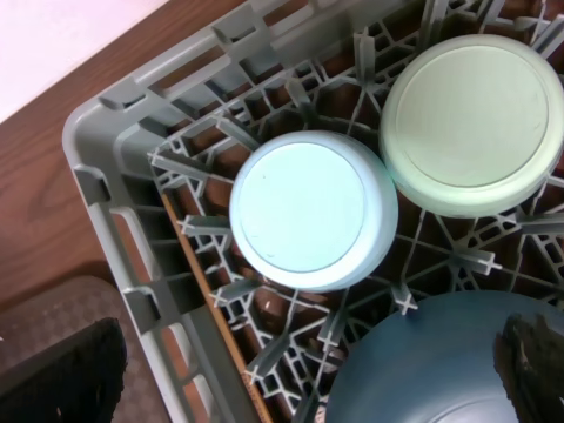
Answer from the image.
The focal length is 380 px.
To slide the mint bowl seen at (472, 118) away from the centre of the photo, which side of it should you push on, right or left?
[A] right [B] left
-> B
Where should a robot be, left or right of the mint bowl seen at (472, 118), to pull it away from the side edge of the picture it's nearest?
[A] right [B] left
-> B
